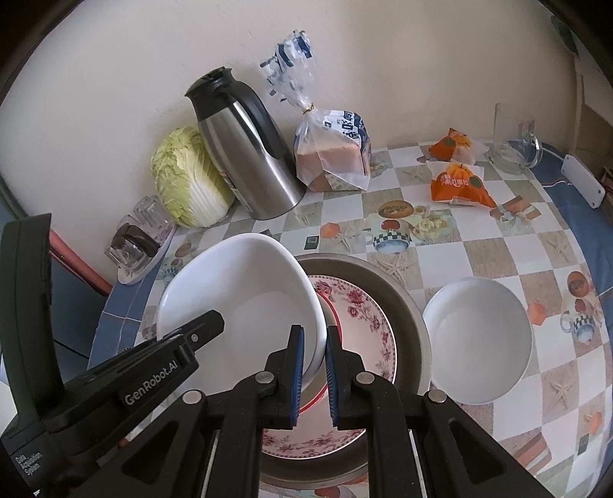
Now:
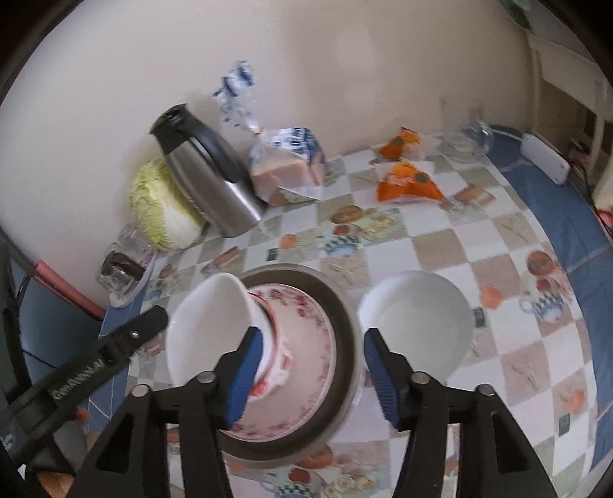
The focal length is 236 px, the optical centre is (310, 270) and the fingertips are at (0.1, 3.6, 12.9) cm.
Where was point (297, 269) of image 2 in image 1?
[350, 261]
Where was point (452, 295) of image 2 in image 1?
[514, 307]
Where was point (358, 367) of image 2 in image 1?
[422, 378]
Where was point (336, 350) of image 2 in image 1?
[397, 357]
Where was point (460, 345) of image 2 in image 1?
[520, 360]
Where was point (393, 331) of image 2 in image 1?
[453, 338]
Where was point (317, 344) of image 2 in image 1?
[371, 350]
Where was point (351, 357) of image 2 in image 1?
[412, 366]
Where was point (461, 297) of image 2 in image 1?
[522, 310]
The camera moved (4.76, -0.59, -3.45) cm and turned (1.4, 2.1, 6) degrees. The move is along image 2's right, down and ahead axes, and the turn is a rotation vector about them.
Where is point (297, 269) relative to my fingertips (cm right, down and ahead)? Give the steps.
Same point in image 1: (350, 261)
Lens distortion: small
With the camera's turn undone = (350, 261) rotated by (-1.4, -2.1, -6) degrees = (340, 263)
Parallax in x = 340 − 297 = 43 px
Pixels from centre = 340 − 310 = 30 px
Depth = (focal length × move right − pixels from centre × move ahead) ÷ parallax = (236 × 4.76 − 30 × (-3.45)) ÷ 43 = (1123.36 − (-103.5)) ÷ 43 = 1226.86 ÷ 43 = 28.5 cm
Right of the camera = (x − centre x) × depth ÷ focal length = (297 − 310) × 28.5 ÷ 236 = -1.6 cm
Down from the camera = (y − centre y) × depth ÷ focal length = (269 − 270) × 28.5 ÷ 236 = -0.1 cm
Offset = (right, down, depth) − fingertips = (-1.6, -0.1, 28.5) − (0.1, 3.6, 12.9) = (-1.7, -3.7, 15.6) cm
Between the fingers? no
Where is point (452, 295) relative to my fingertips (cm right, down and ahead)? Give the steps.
Same point in image 1: (514, 307)
Lens distortion: too large to triangulate
Estimated depth ≈ 20.0 cm
Right of the camera ≈ 13.8 cm
Down from the camera ≈ 2.4 cm
Offset = (right, down, depth) − fingertips = (13.8, 2.4, 20.0) − (0.1, 3.6, 12.9) = (13.7, -1.2, 7.1) cm
Between the fingers? no
